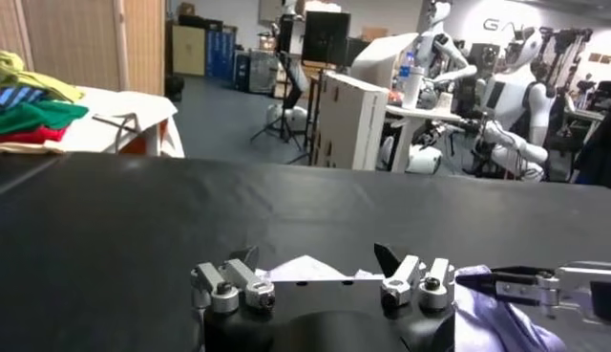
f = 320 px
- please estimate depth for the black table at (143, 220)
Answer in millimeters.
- 393 millimeters.
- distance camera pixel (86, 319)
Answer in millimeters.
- 255 millimeters.
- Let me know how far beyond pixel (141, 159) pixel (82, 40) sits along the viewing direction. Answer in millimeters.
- 1172 millimeters.
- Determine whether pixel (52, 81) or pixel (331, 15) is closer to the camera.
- Pixel (52, 81).
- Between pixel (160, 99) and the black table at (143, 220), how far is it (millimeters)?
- 772 millimeters.
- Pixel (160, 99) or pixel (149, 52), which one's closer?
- Pixel (160, 99).
